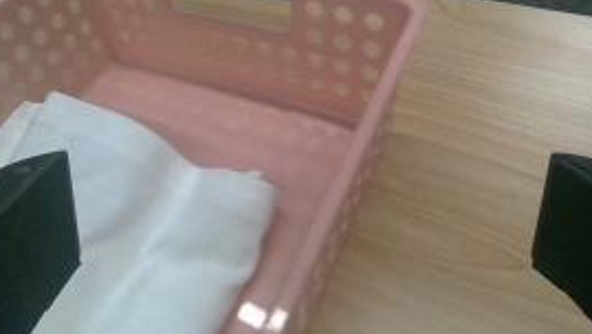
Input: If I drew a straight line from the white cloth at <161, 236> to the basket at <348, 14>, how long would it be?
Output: 13.5 cm
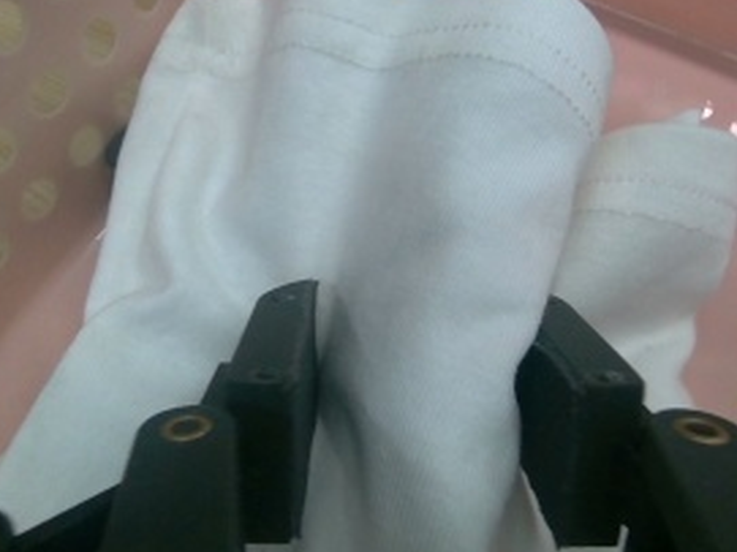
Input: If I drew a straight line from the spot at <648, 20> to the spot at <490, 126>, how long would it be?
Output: 10.9 cm
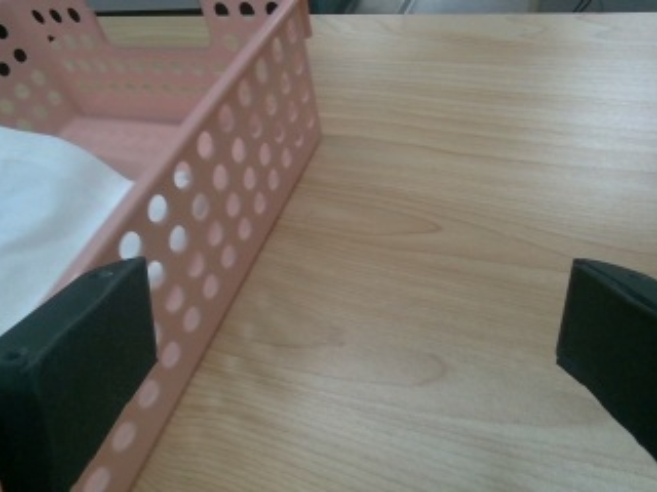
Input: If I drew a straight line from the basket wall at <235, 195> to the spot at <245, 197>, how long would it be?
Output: 0.7 cm
